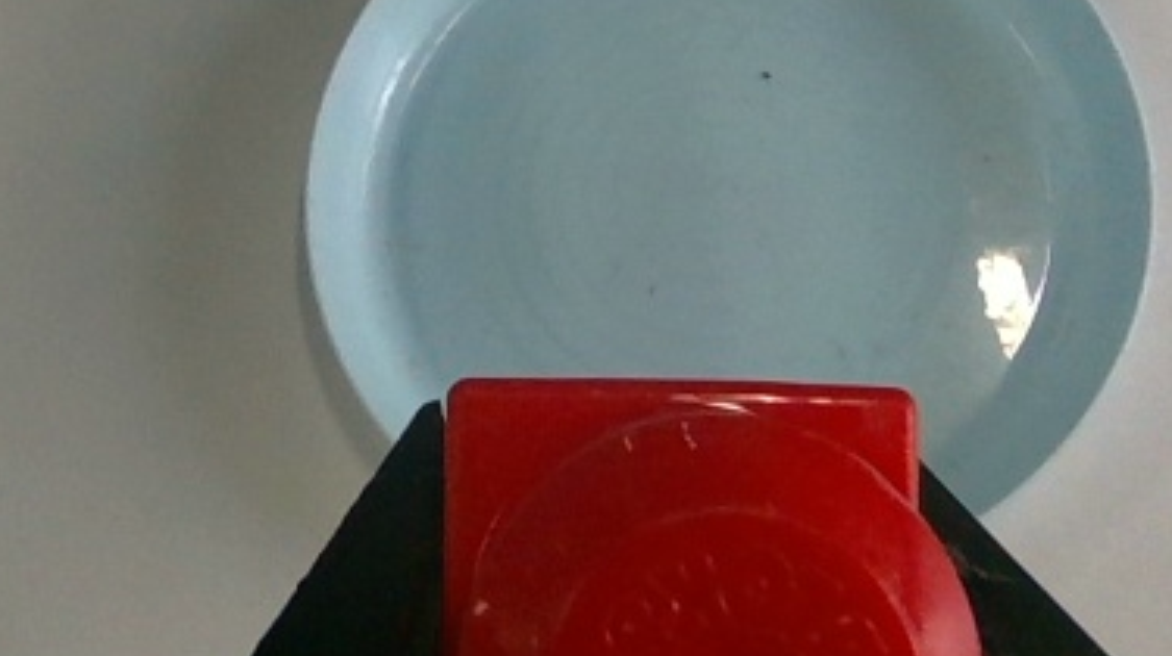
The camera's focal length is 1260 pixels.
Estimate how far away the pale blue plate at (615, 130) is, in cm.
28.3
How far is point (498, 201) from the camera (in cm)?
29.6
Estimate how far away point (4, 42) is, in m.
0.339
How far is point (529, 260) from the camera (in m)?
0.289
